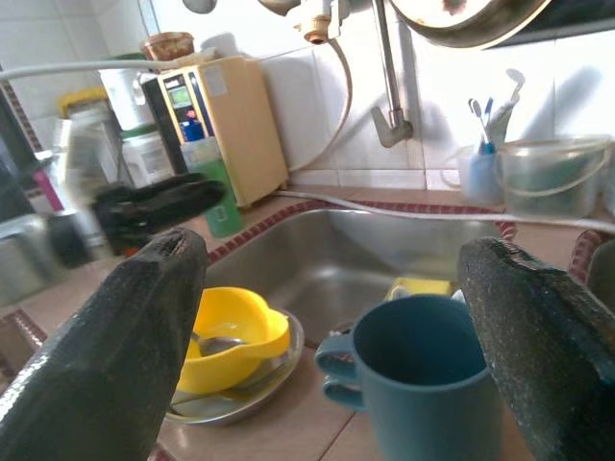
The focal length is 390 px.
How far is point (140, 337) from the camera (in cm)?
6.4
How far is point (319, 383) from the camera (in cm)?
33.1
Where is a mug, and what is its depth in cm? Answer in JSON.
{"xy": [405, 341], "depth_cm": 26.0}
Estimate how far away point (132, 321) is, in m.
0.062
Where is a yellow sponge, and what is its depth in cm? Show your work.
Pixel: (405, 285)
Edges: (390, 288), (452, 284)
Apparent size = sqrt((452 - 390)^2 + (288 - 284)^2) = 62 px
Physical size ≈ 9.9 cm
Depth = focal length * physical size / apparent size = 390 * 9.9 / 62 = 62.3 cm
